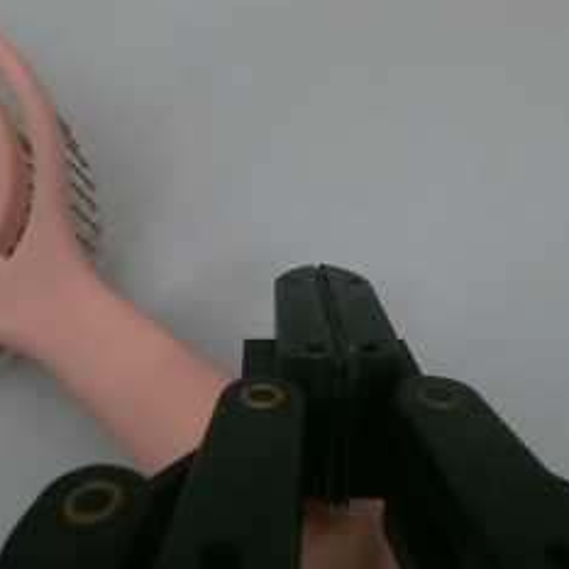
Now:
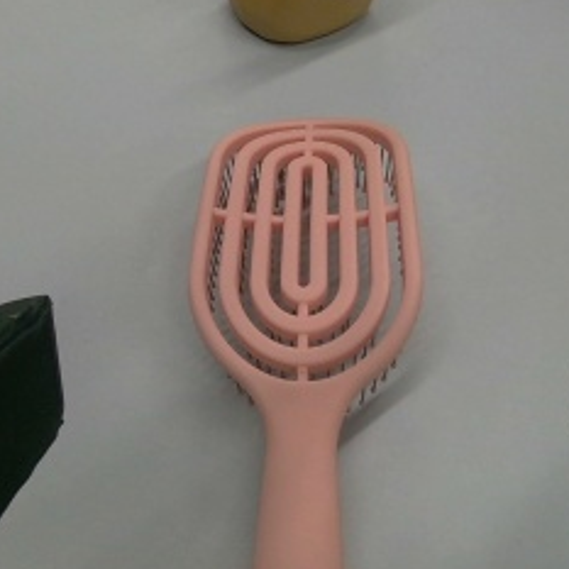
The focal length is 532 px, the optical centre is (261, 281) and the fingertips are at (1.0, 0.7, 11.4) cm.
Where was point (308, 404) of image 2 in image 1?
[38, 278]
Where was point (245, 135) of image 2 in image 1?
out of view
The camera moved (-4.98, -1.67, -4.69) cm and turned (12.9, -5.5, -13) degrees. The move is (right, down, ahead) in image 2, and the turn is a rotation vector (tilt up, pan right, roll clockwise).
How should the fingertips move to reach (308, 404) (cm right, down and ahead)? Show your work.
Same point in image 1: (38, 278)
Lens distortion: small
With the camera's turn undone = (38, 278) rotated by (-12.9, 5.5, 13) degrees = (86, 353)
Parallax in x = 86 - 308 = -222 px
Pixels from centre = 86 - 261 = -175 px
Depth = (focal length · move right - pixels from centre · move ahead) / parallax = (532 · (-4.98) - (-175) · (-4.69)) / (-222) = (-2649.36 - 820.75) / (-222) = -3470.11 / (-222) = 15.6 cm
Right of the camera = (x - centre x) · depth / focal length = (308 - 261) · 15.6 / 532 = 1.4 cm
Down from the camera = (y - centre y) · depth / focal length = (404 - 281) · 15.6 / 532 = 3.6 cm
From the fingertips = (right, down, depth) - fingertips = (1.4, 3.6, 15.6) - (1.0, 0.7, 11.4) = (0.4, 2.9, 4.2) cm
Would the fingertips close on that exact spot? no
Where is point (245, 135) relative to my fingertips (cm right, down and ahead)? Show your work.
Same point in image 1: out of view, so can't triangulate
Depth by eye ≈ 20.4 cm
Right of the camera = (x - centre x) · depth / focal length = (245 - 261) · 20.4 / 532 = -0.6 cm
Down from the camera = (y - centre y) · depth / focal length = (135 - 281) · 20.4 / 532 = -5.6 cm
From the fingertips = (right, down, depth) - fingertips = (-0.6, -5.6, 20.4) - (1.0, 0.7, 11.4) = (-1.6, -6.3, 9.0) cm
Would the fingertips close on that exact spot? no
